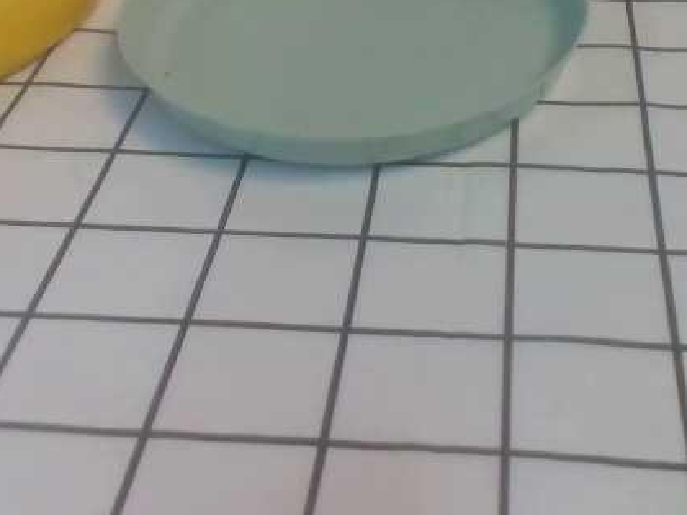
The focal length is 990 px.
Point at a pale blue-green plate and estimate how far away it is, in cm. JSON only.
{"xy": [336, 30], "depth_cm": 42.6}
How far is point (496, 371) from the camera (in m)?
0.292
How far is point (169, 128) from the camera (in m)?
0.381
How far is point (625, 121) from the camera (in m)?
0.381
